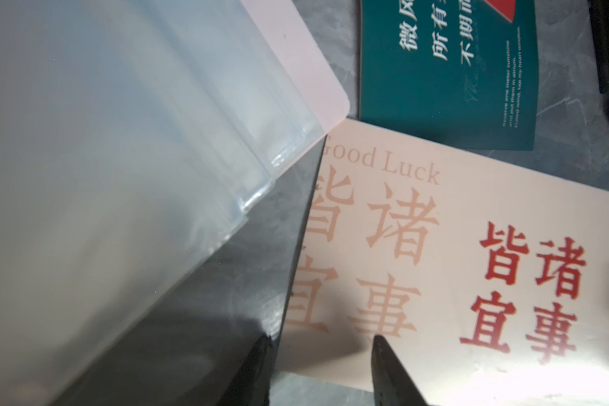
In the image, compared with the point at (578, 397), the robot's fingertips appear higher.
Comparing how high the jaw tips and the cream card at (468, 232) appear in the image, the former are lower.
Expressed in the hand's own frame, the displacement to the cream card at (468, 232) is 59 mm right, 27 mm up and 29 mm forward.
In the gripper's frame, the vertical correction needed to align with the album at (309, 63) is 84 mm up.
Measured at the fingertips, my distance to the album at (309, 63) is 98 mm.
